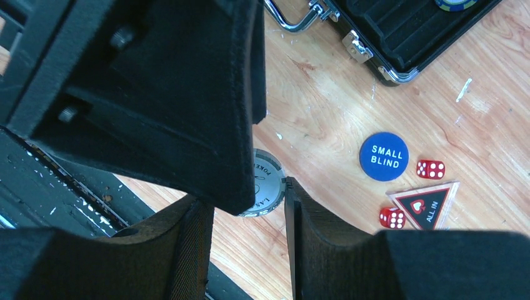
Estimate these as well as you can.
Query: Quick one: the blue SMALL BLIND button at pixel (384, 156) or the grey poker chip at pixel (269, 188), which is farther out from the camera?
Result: the blue SMALL BLIND button
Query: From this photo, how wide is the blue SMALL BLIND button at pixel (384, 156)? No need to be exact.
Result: around 5 cm
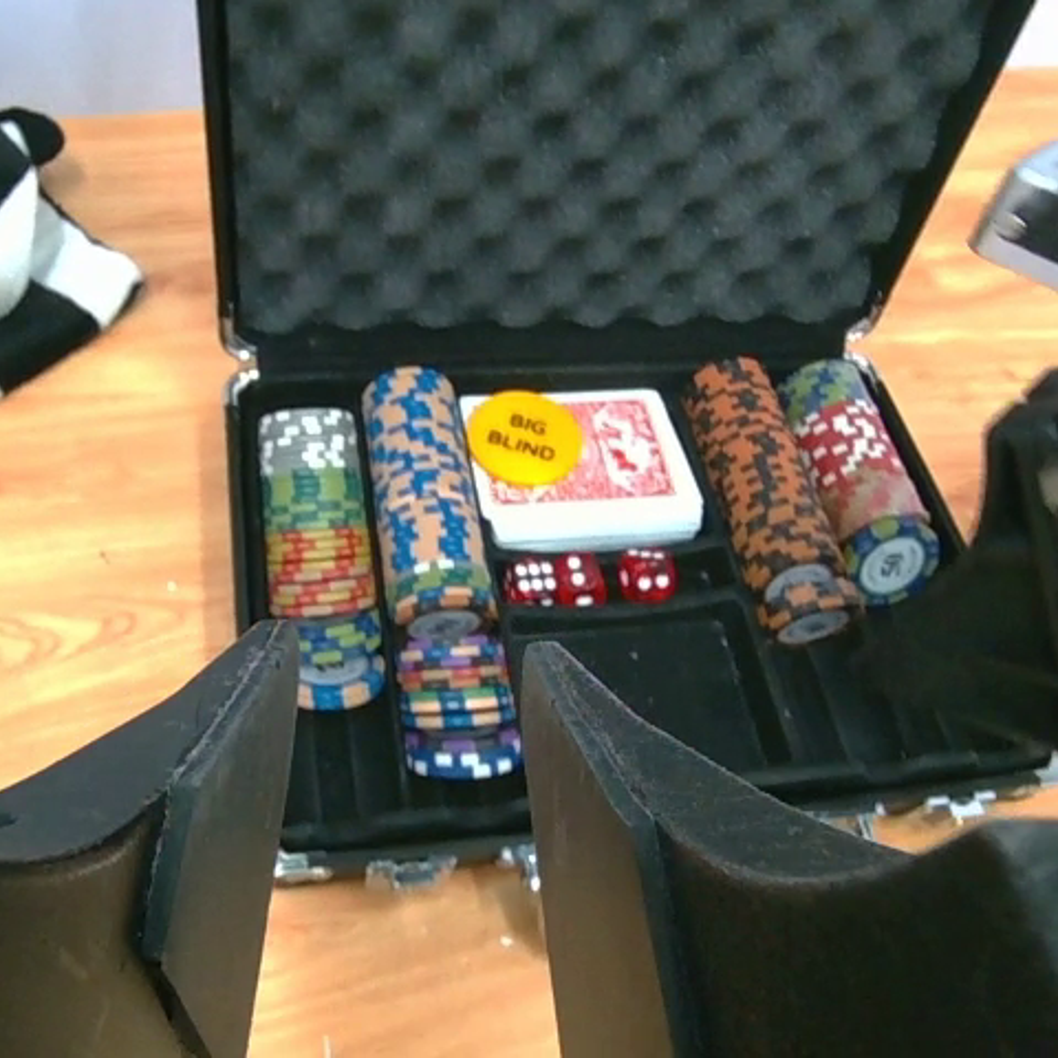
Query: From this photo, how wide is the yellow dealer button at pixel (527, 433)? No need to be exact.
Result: around 5 cm
